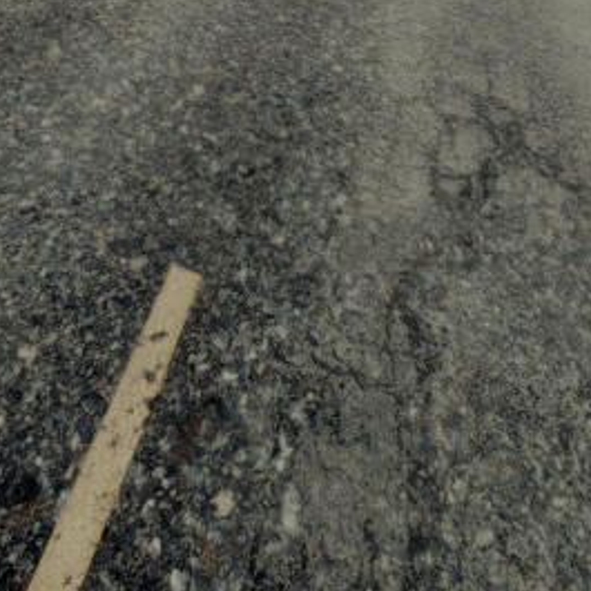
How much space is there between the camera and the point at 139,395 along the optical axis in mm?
3224

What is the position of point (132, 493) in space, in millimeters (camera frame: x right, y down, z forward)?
(-667, 782, 2934)

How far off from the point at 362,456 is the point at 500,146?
3.25 m

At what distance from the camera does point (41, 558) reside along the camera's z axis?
2665 mm

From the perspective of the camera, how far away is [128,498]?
9.57 feet

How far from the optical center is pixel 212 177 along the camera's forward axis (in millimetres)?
4381

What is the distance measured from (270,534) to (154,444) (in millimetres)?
590

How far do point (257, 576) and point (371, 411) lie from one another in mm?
1006

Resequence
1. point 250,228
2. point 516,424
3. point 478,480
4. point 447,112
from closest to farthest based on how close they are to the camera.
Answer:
1. point 478,480
2. point 516,424
3. point 250,228
4. point 447,112

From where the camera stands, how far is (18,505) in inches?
108

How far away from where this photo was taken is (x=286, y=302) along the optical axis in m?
3.89

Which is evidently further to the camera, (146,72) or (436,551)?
(146,72)

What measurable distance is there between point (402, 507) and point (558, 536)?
0.74 meters

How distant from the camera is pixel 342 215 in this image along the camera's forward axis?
4524 millimetres

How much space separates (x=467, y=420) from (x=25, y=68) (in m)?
3.56

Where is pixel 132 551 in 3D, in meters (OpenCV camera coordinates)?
(-0.63, 0.95, 2.80)

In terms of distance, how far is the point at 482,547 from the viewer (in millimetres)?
3339

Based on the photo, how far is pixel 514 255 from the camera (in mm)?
4814

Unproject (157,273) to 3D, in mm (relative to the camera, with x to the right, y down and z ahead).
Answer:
(-741, -128, 3727)

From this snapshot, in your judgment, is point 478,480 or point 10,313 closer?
point 10,313

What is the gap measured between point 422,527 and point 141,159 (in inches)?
100

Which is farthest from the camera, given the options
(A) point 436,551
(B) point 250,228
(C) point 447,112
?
(C) point 447,112

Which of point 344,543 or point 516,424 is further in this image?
point 516,424
